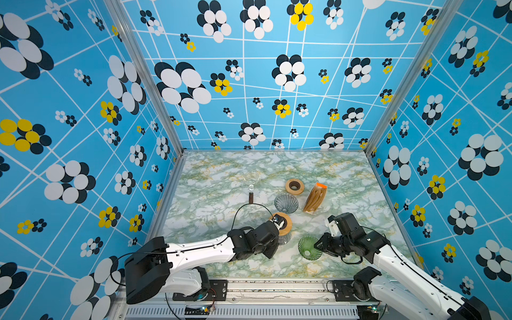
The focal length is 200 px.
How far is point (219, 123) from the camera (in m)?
1.106
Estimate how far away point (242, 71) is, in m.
0.904
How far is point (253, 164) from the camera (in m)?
1.164
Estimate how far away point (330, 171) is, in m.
1.125
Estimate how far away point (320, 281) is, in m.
0.799
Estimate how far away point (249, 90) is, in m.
0.973
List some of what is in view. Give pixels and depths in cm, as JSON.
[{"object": "wooden ring dripper holder", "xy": [283, 232], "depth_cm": 79.4}, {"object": "grey ribbed glass carafe", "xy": [282, 239], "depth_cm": 83.8}, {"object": "grey glass dripper cone", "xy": [286, 203], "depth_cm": 94.9}, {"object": "aluminium front rail frame", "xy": [247, 299], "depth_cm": 74.0}, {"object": "glass scoop wooden handle", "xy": [251, 195], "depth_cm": 94.5}]
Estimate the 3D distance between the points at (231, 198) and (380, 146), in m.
0.920
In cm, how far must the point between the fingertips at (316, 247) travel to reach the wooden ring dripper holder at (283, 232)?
15.2
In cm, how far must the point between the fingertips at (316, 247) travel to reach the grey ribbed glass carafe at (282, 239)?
14.1
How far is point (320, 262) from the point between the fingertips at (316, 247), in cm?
7.5
